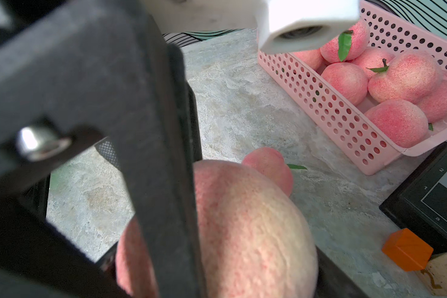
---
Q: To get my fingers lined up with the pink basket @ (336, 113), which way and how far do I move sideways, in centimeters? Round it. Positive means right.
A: +20
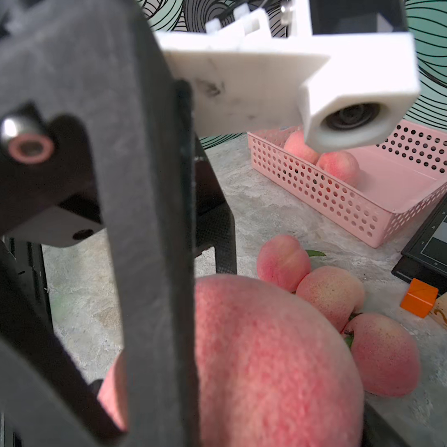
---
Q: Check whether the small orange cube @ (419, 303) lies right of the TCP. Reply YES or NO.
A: YES.
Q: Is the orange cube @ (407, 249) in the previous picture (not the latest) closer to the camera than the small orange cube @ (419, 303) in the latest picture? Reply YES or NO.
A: YES.
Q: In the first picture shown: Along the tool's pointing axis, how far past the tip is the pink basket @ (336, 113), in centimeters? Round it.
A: 24
